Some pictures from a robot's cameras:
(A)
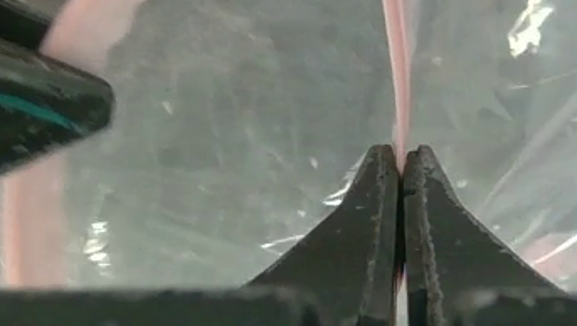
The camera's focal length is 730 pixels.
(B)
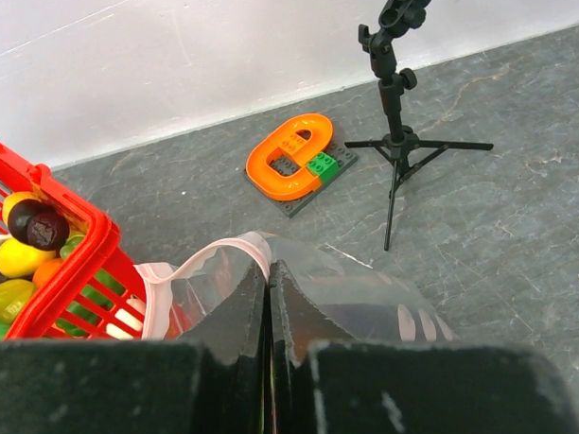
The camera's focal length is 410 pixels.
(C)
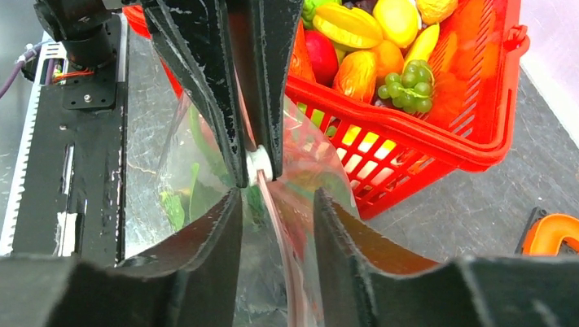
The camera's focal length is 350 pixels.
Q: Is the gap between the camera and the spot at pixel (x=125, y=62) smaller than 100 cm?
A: Yes
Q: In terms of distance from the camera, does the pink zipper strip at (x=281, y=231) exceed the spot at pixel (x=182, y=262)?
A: Yes
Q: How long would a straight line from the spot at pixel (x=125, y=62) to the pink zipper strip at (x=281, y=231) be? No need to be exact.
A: Roughly 52 cm
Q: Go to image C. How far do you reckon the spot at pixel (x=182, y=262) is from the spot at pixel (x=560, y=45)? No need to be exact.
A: Roughly 78 cm
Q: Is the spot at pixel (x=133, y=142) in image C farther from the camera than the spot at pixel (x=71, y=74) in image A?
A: Yes
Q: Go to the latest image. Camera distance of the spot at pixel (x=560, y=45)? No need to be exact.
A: Roughly 62 cm
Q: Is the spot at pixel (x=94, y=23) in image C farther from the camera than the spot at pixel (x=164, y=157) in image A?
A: Yes
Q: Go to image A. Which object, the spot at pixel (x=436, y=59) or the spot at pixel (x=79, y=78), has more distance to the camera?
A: The spot at pixel (x=436, y=59)
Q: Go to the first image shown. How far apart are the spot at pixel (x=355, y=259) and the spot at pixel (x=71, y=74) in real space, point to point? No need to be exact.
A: Roughly 9 cm
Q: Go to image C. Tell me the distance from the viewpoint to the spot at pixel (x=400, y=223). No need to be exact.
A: Roughly 47 cm
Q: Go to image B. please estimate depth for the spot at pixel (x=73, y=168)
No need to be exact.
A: Roughly 83 cm
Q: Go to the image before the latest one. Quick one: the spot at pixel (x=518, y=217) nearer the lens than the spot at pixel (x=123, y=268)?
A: No
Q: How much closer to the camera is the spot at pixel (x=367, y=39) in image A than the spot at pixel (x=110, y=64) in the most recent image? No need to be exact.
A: 18 cm
